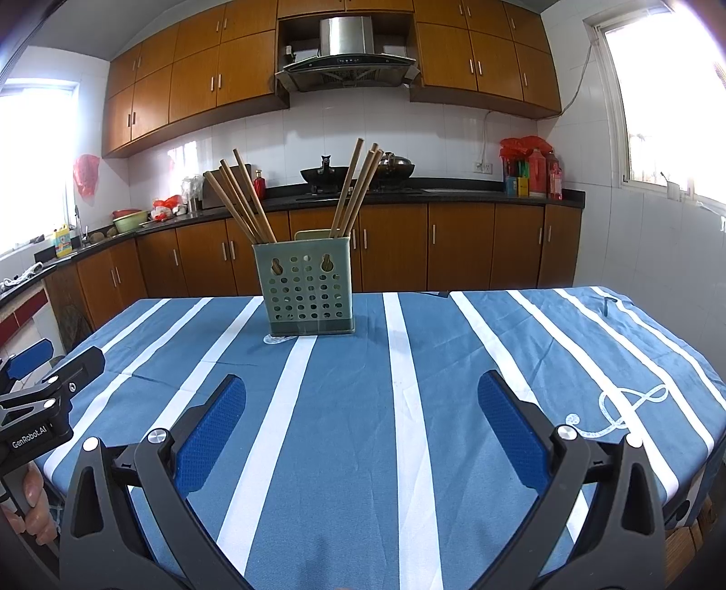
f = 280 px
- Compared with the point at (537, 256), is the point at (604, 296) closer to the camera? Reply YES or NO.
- YES
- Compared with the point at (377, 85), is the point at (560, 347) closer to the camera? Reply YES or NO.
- YES
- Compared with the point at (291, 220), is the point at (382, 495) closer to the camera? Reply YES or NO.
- YES
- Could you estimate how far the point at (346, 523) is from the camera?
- Roughly 15.4 cm from the viewpoint.
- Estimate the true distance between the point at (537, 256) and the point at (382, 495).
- I'd say 184.1 cm.
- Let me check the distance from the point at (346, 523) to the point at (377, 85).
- They're about 222.4 cm apart.
